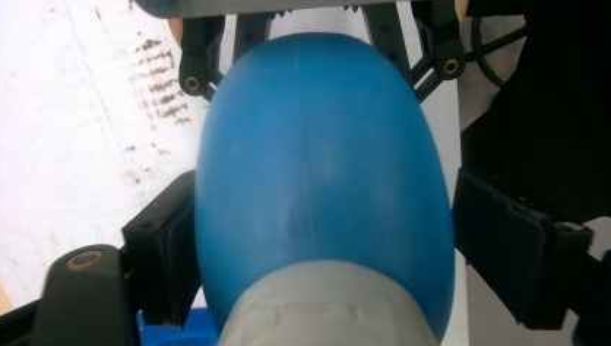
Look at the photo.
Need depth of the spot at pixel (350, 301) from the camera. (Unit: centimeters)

~5.2 cm

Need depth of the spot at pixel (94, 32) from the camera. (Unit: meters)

~0.259 m

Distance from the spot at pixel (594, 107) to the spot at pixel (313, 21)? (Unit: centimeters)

~31.8 cm

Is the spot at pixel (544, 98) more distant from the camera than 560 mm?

no

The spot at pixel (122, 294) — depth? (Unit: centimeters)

~5.7 cm

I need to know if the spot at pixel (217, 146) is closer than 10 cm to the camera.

yes

